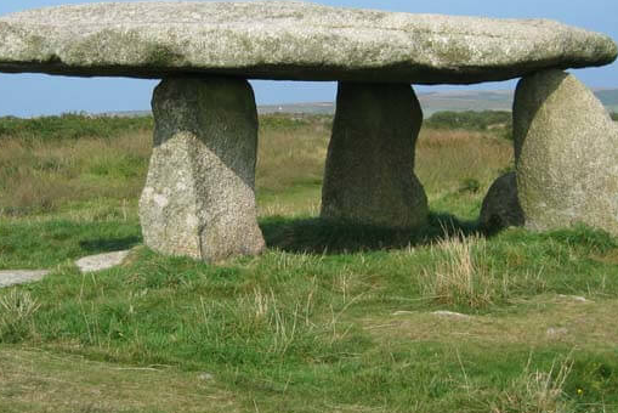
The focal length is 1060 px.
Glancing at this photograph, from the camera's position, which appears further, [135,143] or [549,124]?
[135,143]

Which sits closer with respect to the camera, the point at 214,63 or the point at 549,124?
the point at 214,63

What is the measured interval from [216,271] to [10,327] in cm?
227

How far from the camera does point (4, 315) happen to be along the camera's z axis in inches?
308

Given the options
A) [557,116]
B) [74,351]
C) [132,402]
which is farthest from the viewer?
[557,116]

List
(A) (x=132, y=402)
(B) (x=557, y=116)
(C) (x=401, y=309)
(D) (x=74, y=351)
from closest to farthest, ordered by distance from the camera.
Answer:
(A) (x=132, y=402)
(D) (x=74, y=351)
(C) (x=401, y=309)
(B) (x=557, y=116)

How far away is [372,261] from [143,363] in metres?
3.66

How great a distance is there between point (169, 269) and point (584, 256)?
13.6 ft

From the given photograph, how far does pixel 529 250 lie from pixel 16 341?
16.9ft

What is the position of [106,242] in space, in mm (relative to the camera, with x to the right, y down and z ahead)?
(-2393, 423, 12508)

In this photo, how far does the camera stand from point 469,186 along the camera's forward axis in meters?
18.7

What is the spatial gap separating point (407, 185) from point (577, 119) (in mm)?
2396

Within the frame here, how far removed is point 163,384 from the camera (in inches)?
251

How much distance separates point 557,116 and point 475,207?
16.7 feet

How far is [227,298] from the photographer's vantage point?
8.80m

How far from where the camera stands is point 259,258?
34.1 feet

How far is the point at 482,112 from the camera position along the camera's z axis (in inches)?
2675

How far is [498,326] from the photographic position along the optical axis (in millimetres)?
7943

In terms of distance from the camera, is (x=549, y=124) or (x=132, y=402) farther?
(x=549, y=124)

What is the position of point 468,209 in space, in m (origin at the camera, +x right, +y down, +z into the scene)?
(2.42, 0.05, 16.10)

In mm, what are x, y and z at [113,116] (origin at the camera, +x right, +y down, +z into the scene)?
(-7054, -3264, 38180)

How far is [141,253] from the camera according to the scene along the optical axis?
1034 cm

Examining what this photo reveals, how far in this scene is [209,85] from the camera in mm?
10381
